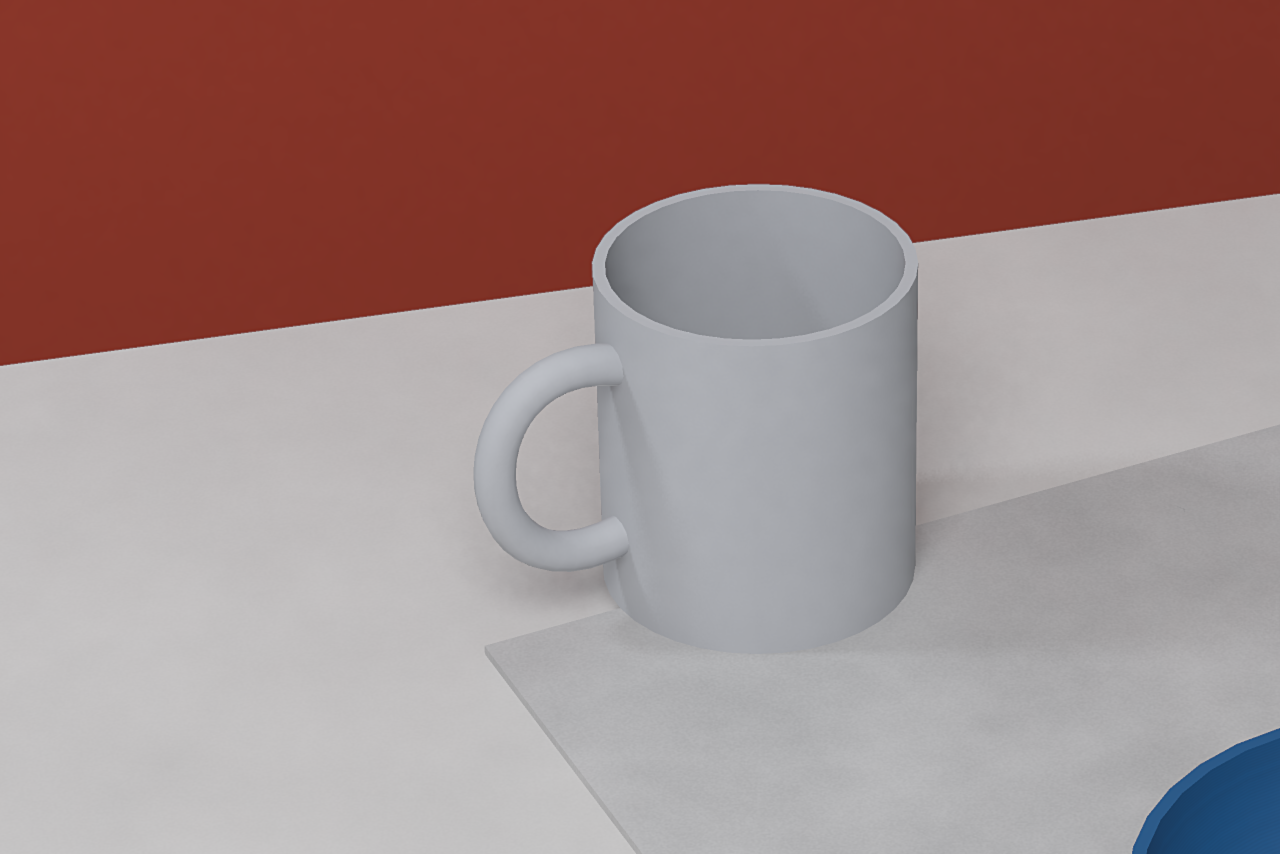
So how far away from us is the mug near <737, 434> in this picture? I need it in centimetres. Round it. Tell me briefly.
The mug near <737, 434> has a depth from the camera of 101 centimeters.
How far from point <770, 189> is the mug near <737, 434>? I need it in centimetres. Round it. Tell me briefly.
Taking depth into account, the mug near <737, 434> and point <770, 189> are 8 centimeters apart.
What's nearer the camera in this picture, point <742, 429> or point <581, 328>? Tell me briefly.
Of point <742, 429> and point <581, 328>, the camera is closer to point <742, 429>.
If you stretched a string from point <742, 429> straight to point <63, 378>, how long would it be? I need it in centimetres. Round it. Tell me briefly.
In the real scene, point <742, 429> and point <63, 378> are separated by 24 centimeters, point to point.
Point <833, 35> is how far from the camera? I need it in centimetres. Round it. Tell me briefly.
From where the picture was taken, point <833, 35> is about 143 centimeters away.
